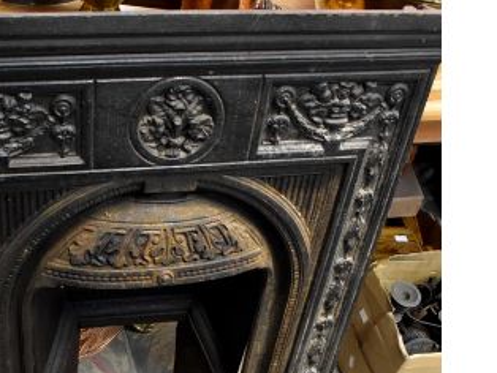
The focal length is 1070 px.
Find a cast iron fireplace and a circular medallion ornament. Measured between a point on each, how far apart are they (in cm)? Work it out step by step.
Cast iron fireplace: pixel (141, 229), depth ≈ 158.4 cm
Circular medallion ornament: pixel (178, 120), depth ≈ 148.5 cm
Gap in the image plane ≈ 15.5 cm
Depth gap = 158.4 - 148.5 = 9.9 cm
Distance = √(gap in the image plane² + depth gap²) = √(15.5² + 9.9²) = 18.4 cm
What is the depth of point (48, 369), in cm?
193.1
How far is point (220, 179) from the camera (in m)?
1.562
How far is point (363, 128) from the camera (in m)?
1.562
